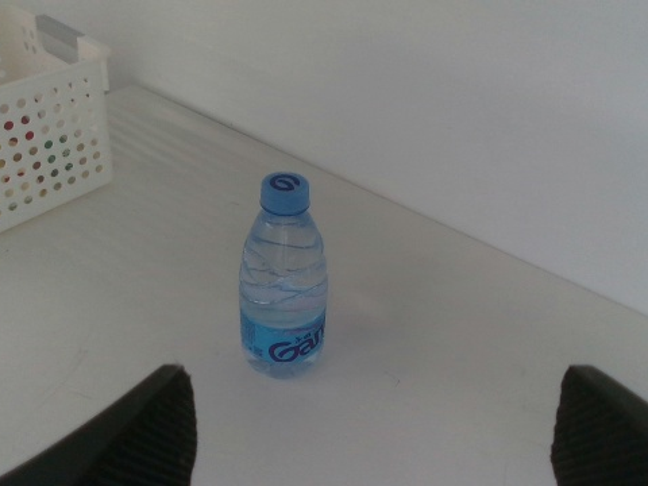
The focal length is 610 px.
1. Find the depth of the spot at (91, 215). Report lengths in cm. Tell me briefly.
The z-distance from the camera to the spot at (91, 215) is 62.5 cm.
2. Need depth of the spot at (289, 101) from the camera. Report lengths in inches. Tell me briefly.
Measured from the camera, the spot at (289, 101) is 27.9 in away.
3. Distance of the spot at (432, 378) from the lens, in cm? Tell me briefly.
The range from the camera to the spot at (432, 378) is 48.9 cm.
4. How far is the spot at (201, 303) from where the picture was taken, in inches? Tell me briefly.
The spot at (201, 303) sits 21.3 in from the camera.
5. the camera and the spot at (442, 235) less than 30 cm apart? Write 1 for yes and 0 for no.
0
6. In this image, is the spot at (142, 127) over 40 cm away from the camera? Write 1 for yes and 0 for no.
1
